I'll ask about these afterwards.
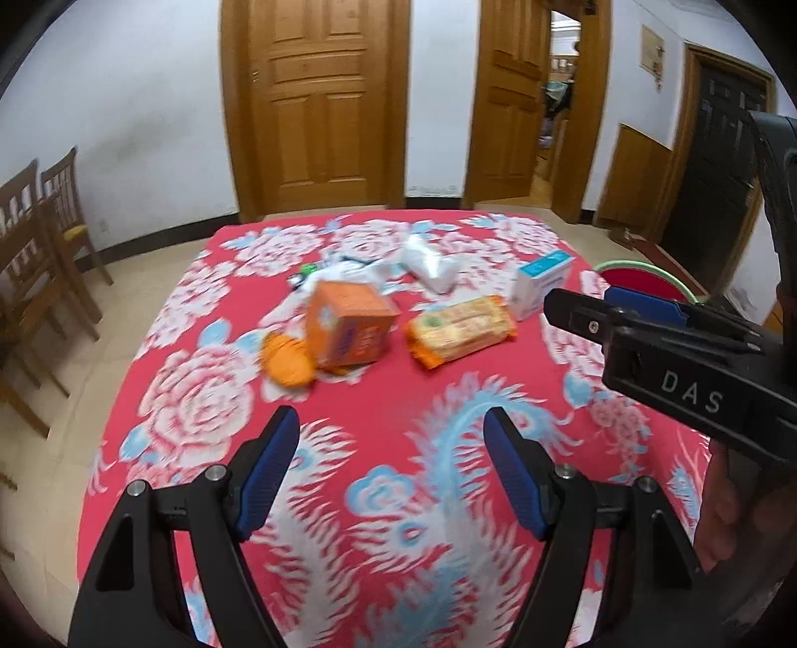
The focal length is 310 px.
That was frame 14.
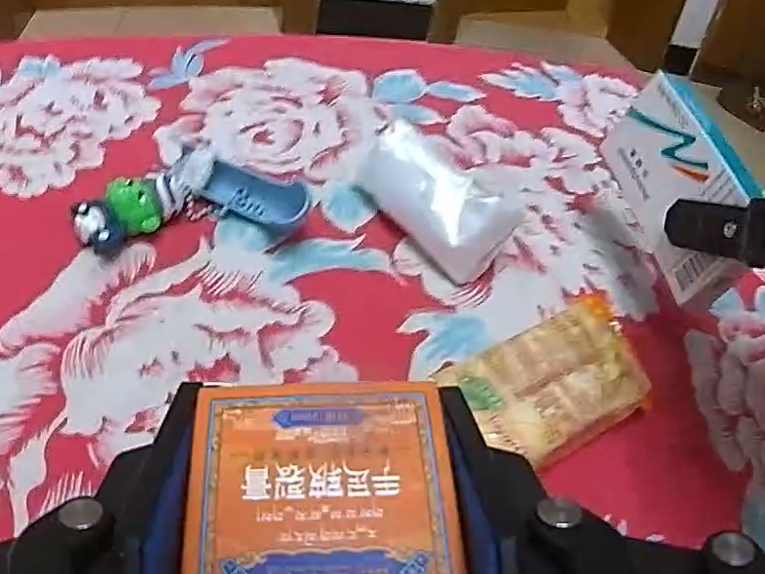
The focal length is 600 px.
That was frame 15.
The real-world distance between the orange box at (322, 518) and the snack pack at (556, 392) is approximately 10.9 centimeters.
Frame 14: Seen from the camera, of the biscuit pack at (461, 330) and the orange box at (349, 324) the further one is the biscuit pack.
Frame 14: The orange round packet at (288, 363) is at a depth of 20.0 centimeters.
